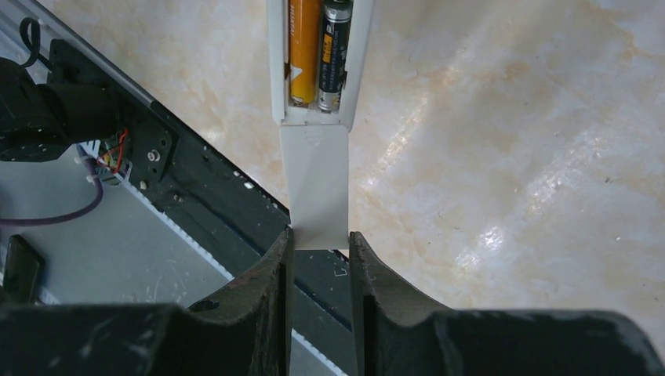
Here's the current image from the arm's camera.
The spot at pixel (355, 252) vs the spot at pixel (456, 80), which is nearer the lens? the spot at pixel (355, 252)
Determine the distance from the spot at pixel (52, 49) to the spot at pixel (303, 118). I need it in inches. 17.4 inches
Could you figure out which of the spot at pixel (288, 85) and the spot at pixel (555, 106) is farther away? the spot at pixel (555, 106)
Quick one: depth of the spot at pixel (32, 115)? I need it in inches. 11.4 inches
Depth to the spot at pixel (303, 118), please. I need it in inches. 4.7 inches
